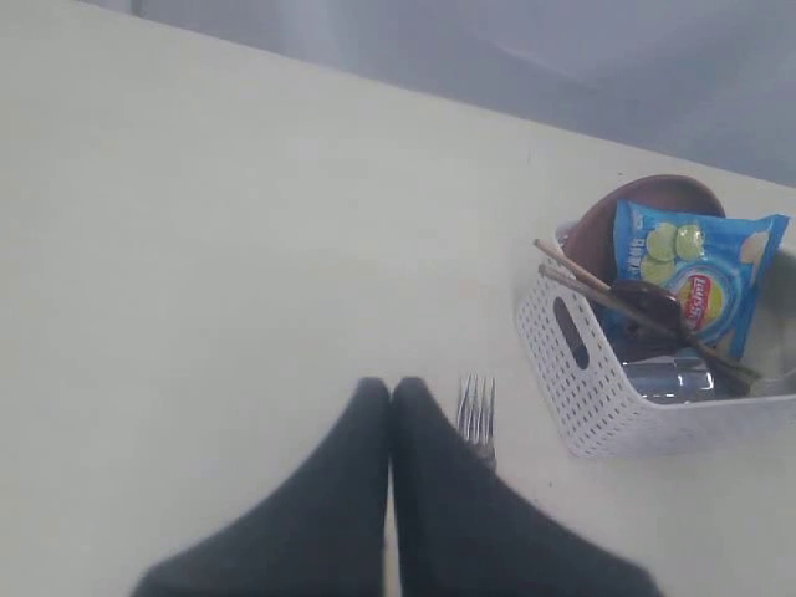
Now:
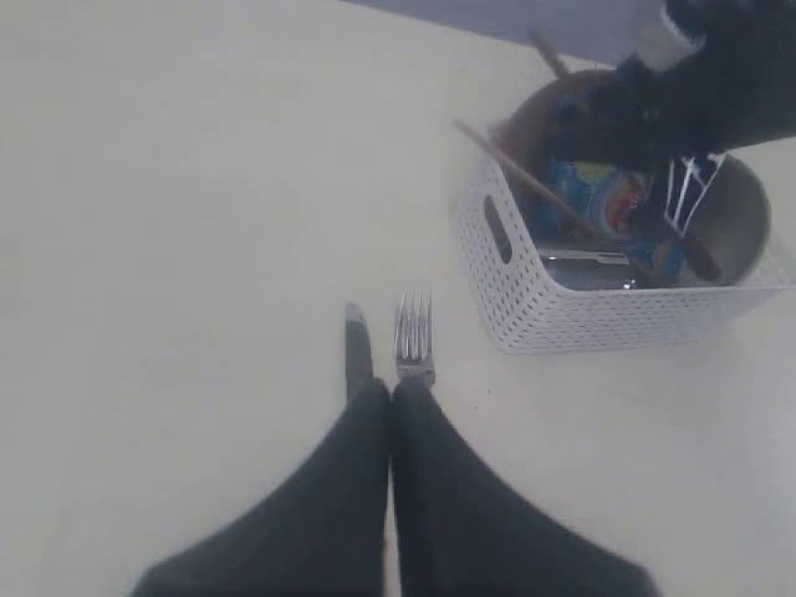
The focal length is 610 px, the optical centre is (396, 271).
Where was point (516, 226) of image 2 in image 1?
[594, 334]
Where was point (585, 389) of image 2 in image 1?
[664, 501]
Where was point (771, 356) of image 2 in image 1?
out of view
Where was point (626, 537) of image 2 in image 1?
out of view
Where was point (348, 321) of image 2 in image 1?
hidden
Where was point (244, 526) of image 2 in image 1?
on the gripper
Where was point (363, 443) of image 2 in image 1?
on the gripper
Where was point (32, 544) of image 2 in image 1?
out of view
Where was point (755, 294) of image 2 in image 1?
out of view
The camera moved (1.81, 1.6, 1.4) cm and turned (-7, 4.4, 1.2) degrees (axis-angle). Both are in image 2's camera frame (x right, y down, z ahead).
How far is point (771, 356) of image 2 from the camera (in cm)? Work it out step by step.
Match in image 1: out of view, so can't triangulate
Estimated depth ≈ 52.5 cm
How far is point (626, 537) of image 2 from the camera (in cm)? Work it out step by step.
Match in image 1: out of view, so can't triangulate
Estimated depth ≈ 37.9 cm
